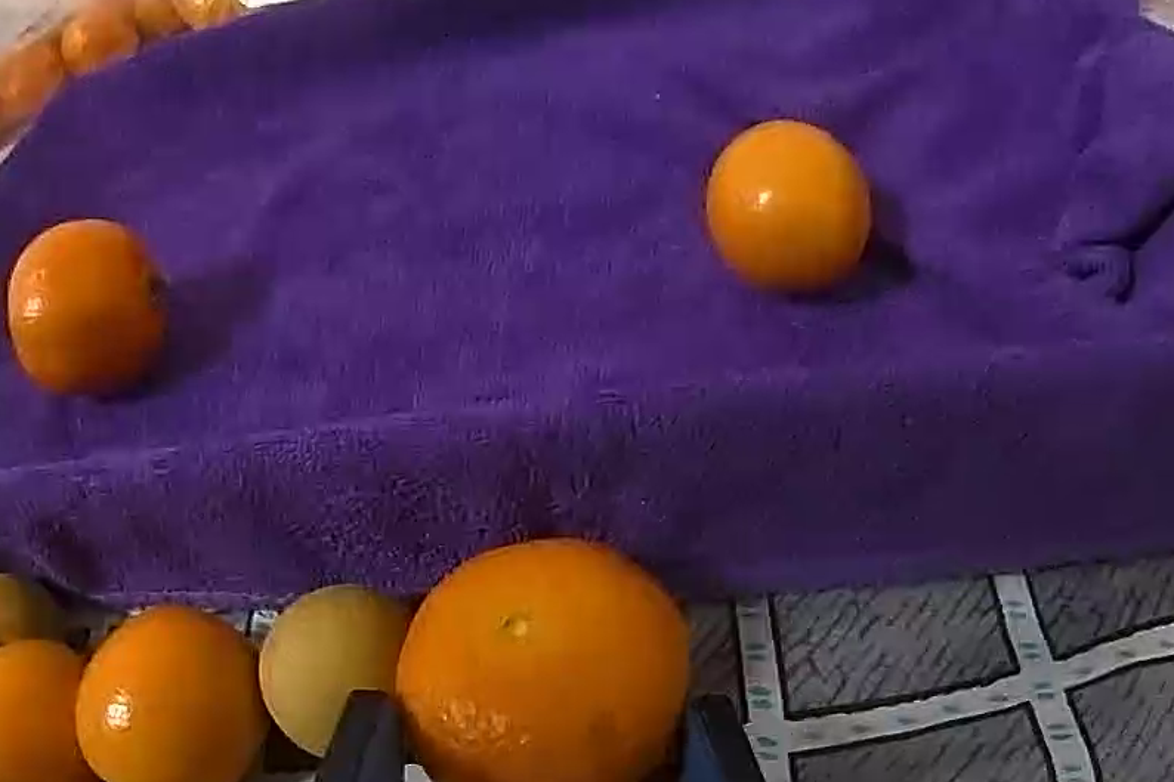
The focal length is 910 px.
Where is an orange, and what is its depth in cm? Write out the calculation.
Location: (543, 658)
Opposite edges: (398, 661), (683, 702)
Span in pixels = √((683 - 398)² + (702 - 661)²) = 288 px
True span ≈ 3.8 cm
Distance from the camera = focal length · true span / span in pixels = 910 · 3.8 / 288 = 12.0 cm
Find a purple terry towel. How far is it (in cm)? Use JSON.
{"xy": [462, 318], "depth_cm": 18.9}
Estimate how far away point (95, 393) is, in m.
0.197
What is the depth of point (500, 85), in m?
0.252
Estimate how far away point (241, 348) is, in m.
0.202
